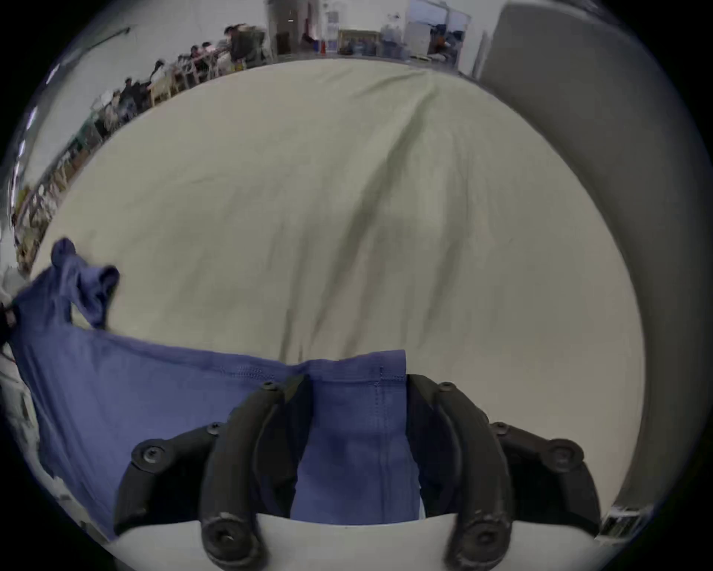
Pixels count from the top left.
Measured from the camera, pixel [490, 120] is 7.2 in away.
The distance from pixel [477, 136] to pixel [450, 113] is 1.7 in.
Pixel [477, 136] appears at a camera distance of 7.1 in.
